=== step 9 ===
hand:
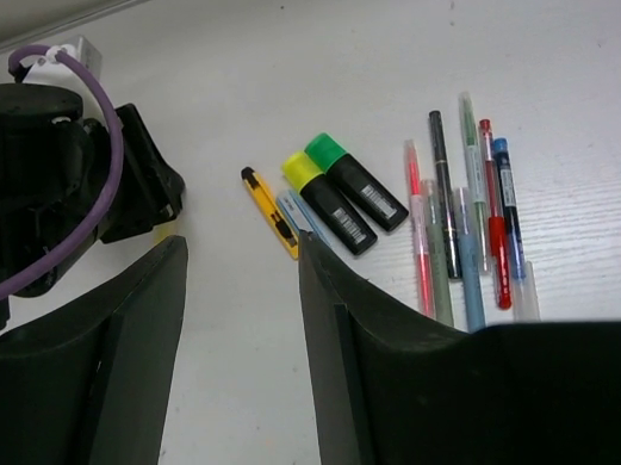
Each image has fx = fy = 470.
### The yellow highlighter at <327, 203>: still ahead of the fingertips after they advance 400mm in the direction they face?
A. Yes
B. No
B.

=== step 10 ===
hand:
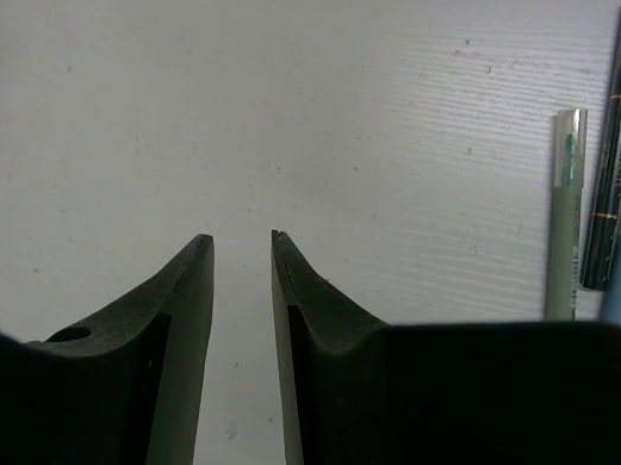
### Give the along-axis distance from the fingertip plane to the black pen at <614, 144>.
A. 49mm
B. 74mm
B.

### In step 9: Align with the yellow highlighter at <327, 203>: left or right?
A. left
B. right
B.

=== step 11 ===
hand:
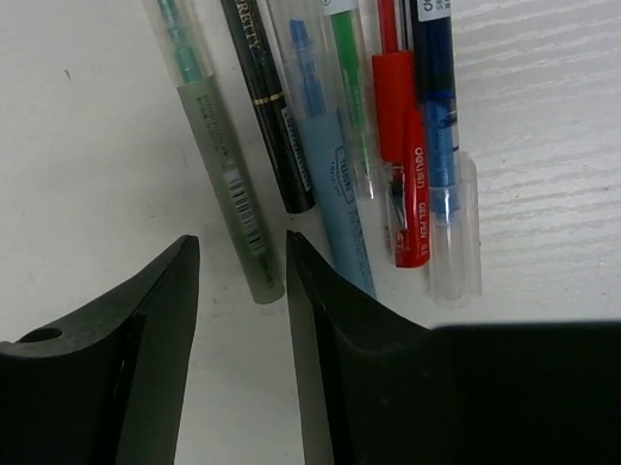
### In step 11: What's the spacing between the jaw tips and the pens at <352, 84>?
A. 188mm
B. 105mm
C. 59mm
C.

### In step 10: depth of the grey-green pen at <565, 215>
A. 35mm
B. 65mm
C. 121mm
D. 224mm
D.

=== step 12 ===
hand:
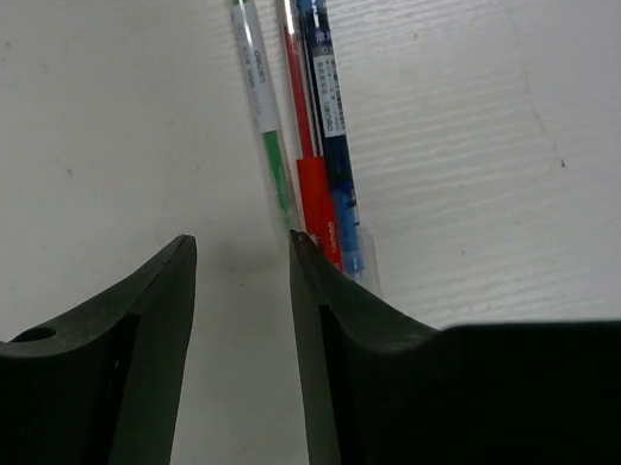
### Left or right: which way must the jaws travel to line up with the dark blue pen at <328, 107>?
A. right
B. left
A.

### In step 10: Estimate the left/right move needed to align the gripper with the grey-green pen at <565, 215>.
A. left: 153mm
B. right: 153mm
B.

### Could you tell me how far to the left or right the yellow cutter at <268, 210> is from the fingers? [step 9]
Right: 15mm.

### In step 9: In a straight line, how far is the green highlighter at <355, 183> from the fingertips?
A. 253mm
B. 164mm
A.

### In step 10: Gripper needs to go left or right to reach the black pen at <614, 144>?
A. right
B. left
A.

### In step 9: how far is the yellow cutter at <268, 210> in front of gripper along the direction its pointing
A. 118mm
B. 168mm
B.

